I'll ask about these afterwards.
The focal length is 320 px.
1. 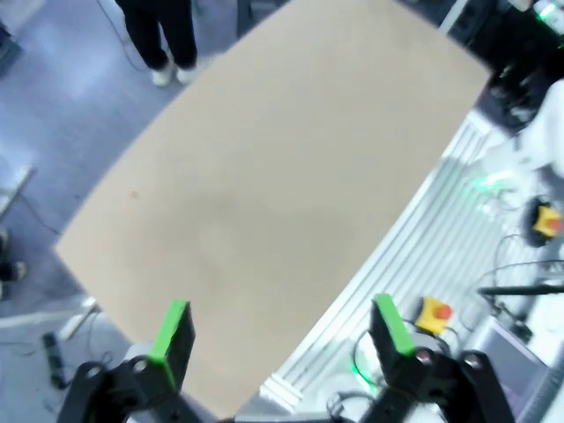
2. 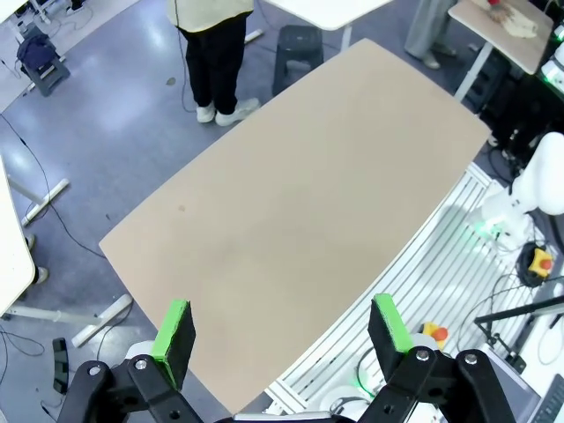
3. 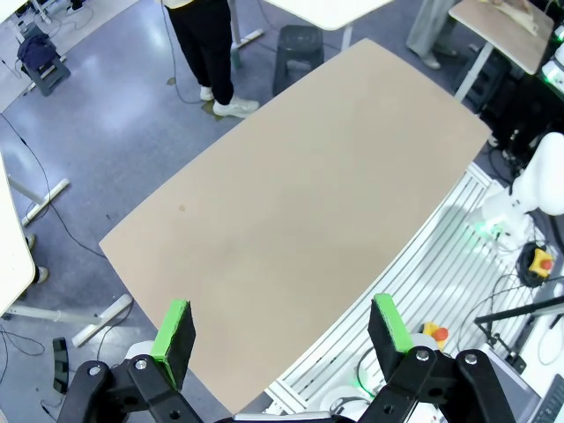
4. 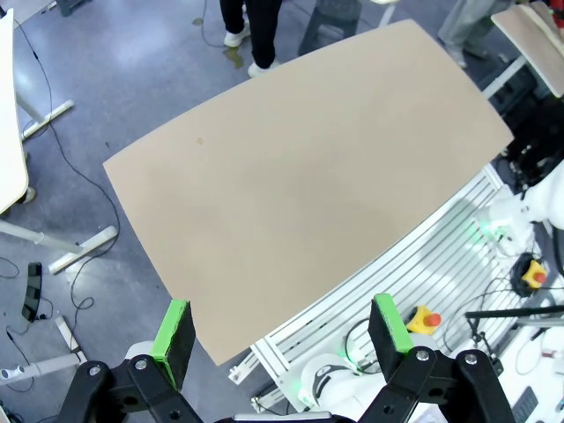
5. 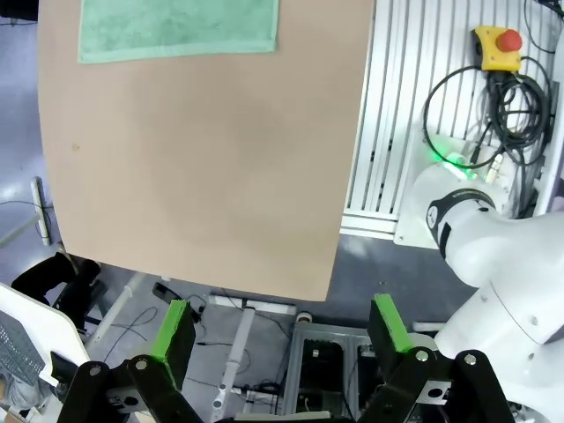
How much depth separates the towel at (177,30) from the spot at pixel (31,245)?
1.514 m
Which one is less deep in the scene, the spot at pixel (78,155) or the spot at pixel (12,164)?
the spot at pixel (78,155)
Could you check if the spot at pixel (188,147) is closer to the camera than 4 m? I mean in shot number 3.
yep
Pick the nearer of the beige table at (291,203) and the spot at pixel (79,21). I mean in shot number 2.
the beige table at (291,203)
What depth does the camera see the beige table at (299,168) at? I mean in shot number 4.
0.807 m
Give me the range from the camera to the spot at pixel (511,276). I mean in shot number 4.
0.928 m
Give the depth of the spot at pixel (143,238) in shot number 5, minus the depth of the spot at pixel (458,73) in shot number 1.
-0.183 m
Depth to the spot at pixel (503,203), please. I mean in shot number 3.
0.860 m
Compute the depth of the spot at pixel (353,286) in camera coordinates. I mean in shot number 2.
0.772 m
